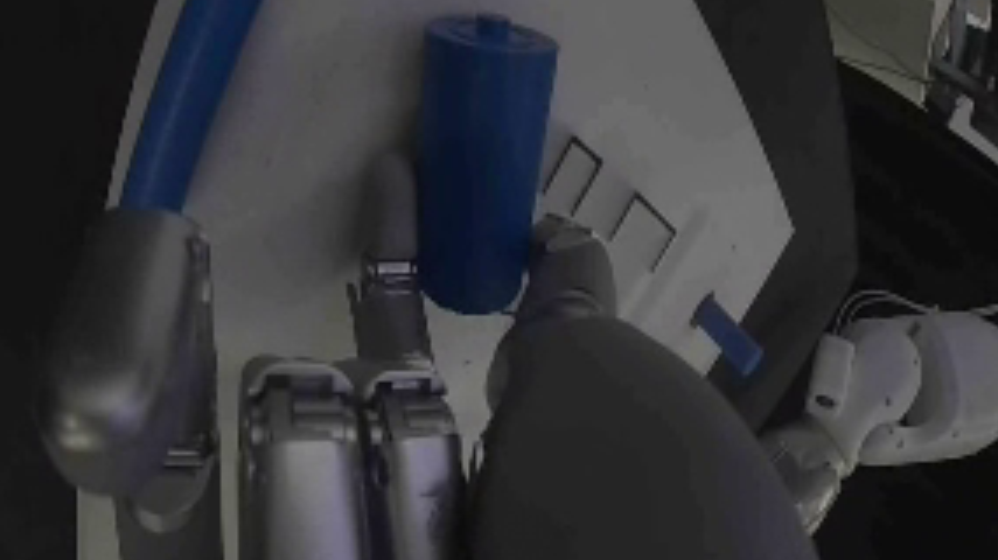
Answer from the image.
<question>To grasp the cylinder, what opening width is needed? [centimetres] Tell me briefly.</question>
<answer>The cylinder: about 3.1 cm.</answer>
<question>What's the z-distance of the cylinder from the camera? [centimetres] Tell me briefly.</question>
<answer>About 10.7 cm.</answer>
